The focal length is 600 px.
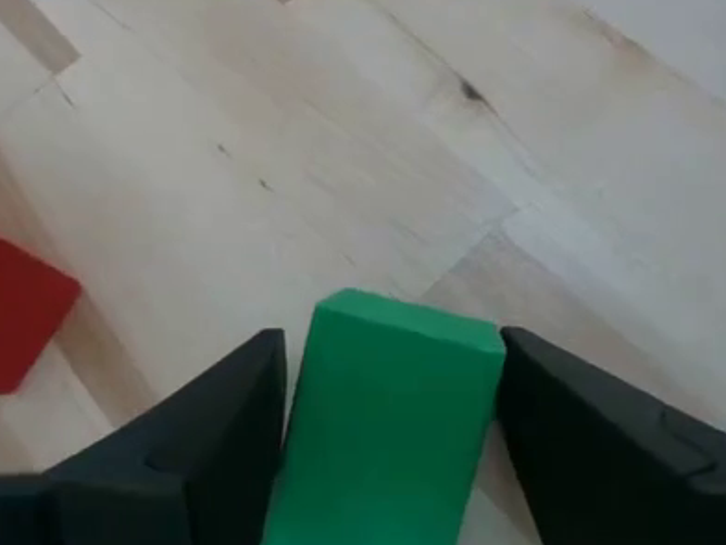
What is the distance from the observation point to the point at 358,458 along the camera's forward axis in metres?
0.089

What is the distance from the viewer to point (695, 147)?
12.0cm

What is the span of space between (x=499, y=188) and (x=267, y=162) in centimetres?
4.9

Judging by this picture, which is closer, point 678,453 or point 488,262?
point 678,453

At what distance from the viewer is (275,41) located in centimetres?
13.7

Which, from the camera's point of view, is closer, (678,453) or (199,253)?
(678,453)

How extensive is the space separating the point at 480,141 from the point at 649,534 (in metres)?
0.081

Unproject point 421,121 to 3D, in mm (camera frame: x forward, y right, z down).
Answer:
(128, 12, -32)

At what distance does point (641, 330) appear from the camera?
0.111m

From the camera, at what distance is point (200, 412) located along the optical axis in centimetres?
7.2

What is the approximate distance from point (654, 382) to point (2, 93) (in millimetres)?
156

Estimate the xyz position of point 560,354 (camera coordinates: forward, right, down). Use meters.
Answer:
(0.095, 0.030, 0.013)

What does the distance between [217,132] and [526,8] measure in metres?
0.074

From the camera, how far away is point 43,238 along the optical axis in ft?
0.420

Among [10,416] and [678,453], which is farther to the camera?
[10,416]

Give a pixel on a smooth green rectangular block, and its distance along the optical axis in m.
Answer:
(375,436), 0.089 m

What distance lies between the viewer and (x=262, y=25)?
5.48 inches

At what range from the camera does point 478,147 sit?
124 millimetres
